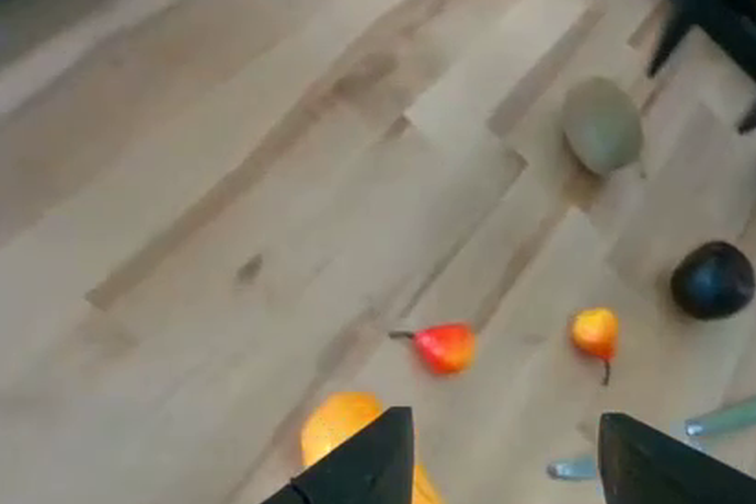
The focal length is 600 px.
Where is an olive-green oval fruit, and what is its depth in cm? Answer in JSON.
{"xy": [602, 120], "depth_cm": 45.5}
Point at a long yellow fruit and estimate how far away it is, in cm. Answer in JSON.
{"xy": [348, 411], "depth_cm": 28.9}
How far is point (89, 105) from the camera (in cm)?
32.1
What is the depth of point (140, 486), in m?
0.28
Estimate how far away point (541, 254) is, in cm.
41.3
